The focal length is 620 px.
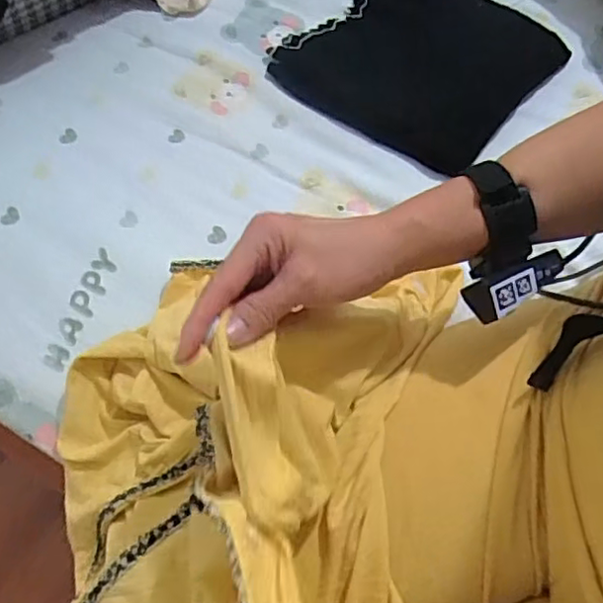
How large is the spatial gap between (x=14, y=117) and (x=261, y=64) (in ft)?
0.98

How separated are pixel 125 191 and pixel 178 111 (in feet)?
0.41

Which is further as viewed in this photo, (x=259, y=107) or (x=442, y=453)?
(x=259, y=107)

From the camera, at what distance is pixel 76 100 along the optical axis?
73.8 cm

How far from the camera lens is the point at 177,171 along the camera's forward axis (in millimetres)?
685

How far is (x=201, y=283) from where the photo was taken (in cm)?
58.1

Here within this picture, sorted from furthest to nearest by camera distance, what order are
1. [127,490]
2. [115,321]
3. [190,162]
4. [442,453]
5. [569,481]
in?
[190,162] > [115,321] > [127,490] > [442,453] > [569,481]

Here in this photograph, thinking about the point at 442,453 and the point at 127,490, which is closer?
the point at 442,453

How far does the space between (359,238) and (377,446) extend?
14.8cm

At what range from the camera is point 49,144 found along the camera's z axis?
708 mm

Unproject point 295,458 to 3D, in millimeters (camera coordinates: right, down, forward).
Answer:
(-2, 95, 405)

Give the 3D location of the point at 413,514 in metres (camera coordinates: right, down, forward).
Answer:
(0.075, 0.135, 0.419)

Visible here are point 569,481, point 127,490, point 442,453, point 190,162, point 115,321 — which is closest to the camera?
point 569,481

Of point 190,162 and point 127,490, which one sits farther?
point 190,162

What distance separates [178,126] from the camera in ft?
2.34

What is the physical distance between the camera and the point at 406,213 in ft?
1.28

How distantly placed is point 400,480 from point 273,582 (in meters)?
0.13

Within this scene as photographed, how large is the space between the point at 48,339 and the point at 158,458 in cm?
17.2

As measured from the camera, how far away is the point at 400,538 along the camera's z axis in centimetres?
41.9

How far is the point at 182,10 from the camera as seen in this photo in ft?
2.63

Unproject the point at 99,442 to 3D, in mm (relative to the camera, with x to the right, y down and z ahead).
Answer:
(-175, 119, 587)

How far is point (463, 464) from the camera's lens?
0.42 metres

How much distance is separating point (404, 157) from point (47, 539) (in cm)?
74.2
